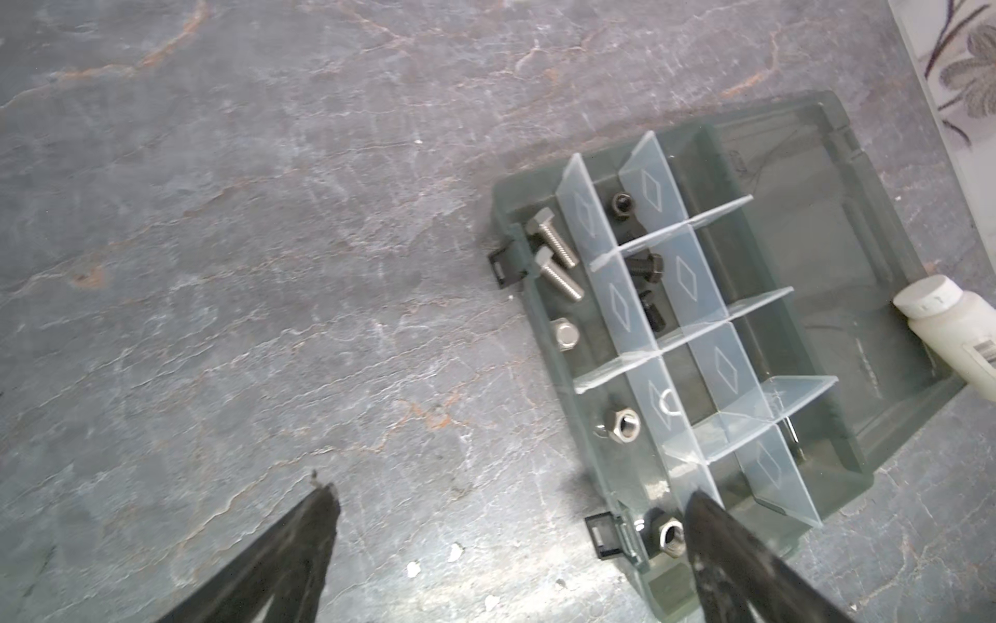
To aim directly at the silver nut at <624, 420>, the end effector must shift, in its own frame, down.
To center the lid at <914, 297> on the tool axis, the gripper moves 14.7 inches to the right and 1.8 inches down.
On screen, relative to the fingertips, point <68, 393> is higher.
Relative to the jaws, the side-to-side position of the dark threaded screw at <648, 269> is 4.5 inches to the right.
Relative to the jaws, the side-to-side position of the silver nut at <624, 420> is 3.6 inches to the right.
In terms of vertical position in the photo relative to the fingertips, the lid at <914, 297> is further up.
